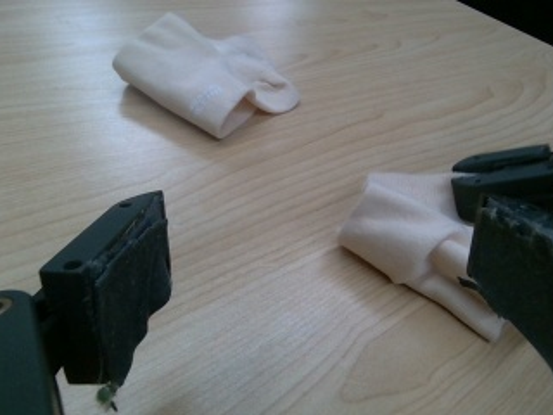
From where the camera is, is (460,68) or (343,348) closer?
(343,348)

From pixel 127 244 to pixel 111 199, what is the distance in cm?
10.4

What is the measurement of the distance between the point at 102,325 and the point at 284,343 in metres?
0.079

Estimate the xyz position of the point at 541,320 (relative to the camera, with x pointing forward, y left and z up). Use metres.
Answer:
(0.072, -0.052, -0.022)

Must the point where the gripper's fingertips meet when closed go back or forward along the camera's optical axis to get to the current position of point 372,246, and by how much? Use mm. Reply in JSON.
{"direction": "forward", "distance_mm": 43}

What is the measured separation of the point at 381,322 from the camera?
14.5 centimetres

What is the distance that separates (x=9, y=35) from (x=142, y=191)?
0.601ft

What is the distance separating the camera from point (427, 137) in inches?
9.81

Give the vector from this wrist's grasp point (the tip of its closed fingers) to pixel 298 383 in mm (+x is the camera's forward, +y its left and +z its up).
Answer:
(12, 5, -52)

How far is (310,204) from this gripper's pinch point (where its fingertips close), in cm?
7.4

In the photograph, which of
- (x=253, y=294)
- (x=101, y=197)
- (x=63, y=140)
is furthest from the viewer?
(x=63, y=140)

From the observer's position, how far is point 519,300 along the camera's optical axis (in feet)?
0.258

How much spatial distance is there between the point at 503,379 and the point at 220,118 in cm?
17.1

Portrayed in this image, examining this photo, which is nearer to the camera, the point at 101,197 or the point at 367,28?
the point at 101,197

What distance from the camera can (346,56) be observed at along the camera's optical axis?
12.68 inches

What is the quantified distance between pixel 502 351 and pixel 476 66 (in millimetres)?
301

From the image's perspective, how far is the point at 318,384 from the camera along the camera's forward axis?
12.5 centimetres

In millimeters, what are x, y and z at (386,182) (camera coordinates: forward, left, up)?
(170, -50, 11)

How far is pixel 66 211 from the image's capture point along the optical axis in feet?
0.523

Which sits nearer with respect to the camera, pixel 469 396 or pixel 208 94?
pixel 469 396

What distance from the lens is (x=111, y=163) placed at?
7.26 inches

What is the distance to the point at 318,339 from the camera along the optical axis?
13.7 cm

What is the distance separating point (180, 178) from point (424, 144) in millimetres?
157

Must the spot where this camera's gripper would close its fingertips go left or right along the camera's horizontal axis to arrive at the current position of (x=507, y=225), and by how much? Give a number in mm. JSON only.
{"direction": "right", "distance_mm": 38}

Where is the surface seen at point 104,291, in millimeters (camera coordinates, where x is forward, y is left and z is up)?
(67, 31, -15)

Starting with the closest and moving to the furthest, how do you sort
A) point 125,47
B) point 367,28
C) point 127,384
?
point 127,384 → point 125,47 → point 367,28

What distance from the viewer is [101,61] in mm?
252
